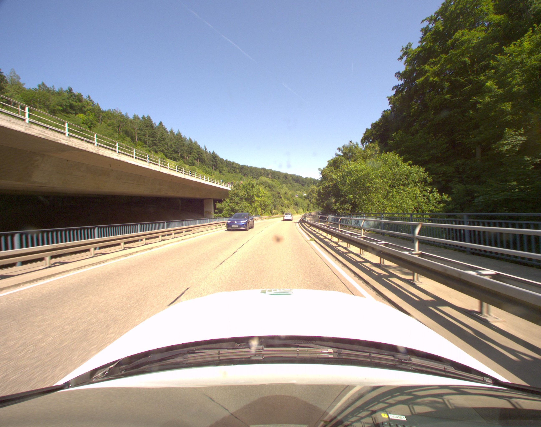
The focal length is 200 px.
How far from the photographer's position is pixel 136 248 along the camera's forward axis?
840cm

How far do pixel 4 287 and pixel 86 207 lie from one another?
52163 millimetres

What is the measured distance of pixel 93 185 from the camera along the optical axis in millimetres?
22216

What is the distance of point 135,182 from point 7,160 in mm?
13628

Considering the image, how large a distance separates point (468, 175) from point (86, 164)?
46.9 meters

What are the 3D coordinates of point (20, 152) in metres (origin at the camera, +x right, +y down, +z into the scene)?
(-18.95, -4.43, 15.12)

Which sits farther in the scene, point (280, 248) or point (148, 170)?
point (148, 170)

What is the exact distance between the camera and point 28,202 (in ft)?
150

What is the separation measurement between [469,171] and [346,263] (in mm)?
33331

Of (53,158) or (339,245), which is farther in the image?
(53,158)

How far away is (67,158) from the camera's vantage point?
18.3 m

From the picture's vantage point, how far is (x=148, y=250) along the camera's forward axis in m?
8.36

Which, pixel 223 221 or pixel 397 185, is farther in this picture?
pixel 223 221

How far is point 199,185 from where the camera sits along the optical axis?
4711cm

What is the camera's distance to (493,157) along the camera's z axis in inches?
814

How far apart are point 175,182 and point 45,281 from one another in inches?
1463

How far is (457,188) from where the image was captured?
23.1 m

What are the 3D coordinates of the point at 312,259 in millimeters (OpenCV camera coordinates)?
(1208, 1496, 6464)

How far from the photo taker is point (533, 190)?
23.0ft

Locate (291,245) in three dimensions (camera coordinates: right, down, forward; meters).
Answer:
(0.79, 1.50, 9.25)

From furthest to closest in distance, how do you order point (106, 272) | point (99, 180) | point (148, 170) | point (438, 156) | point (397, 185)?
point (438, 156) → point (148, 170) → point (99, 180) → point (397, 185) → point (106, 272)

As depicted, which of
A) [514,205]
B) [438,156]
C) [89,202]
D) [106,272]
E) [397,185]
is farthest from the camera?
[89,202]

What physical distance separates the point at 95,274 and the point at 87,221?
46.0m
